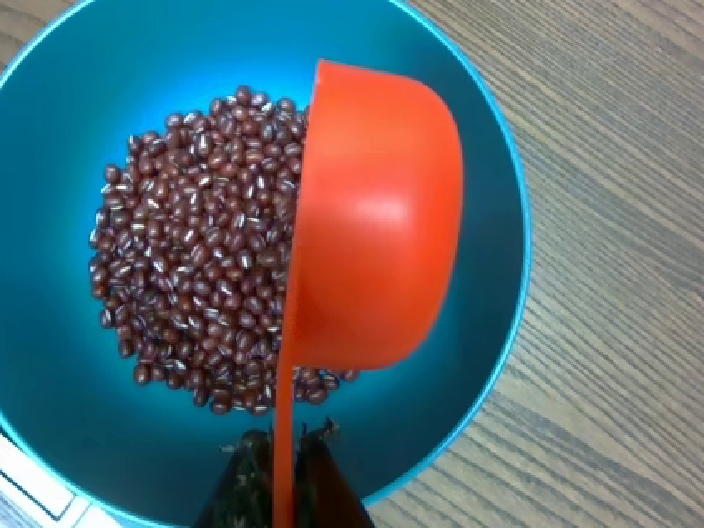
Q1. I'm trying to figure out if the orange scoop located at <376, 239> or the spot at pixel <286, 83> is closer to the camera. Which?
A1. Between the orange scoop located at <376, 239> and the spot at pixel <286, 83>, the one that comes first in depth is the orange scoop located at <376, 239>.

Q2. the spot at pixel <477, 435> vs the spot at pixel <198, 480>, which is further away
A2. As for the spot at pixel <477, 435> and the spot at pixel <198, 480>, the farther away is the spot at pixel <477, 435>.

Q3. Please compute the straight-line distance between the spot at pixel <286, 83> and the orange scoop located at <376, 239>. (Unit: cm) Roughly is fine.
A3. Taking depth into account, the spot at pixel <286, 83> and the orange scoop located at <376, 239> are 13 centimetres apart.

Q4. the camera and the spot at pixel <562, 24> less than 20 centimetres apart?
A4. No.

Q5. The spot at pixel <316, 422> or the spot at pixel <437, 485>: which one is farther away from the camera?
A5. Seen from the camera, of the spot at pixel <316, 422> and the spot at pixel <437, 485> the further one is the spot at pixel <437, 485>.

Q6. Give me the depth of the spot at pixel <553, 264>. (Unit: cm) Roughly is fine.
A6. In this image, the depth of the spot at pixel <553, 264> is roughly 26 centimetres.

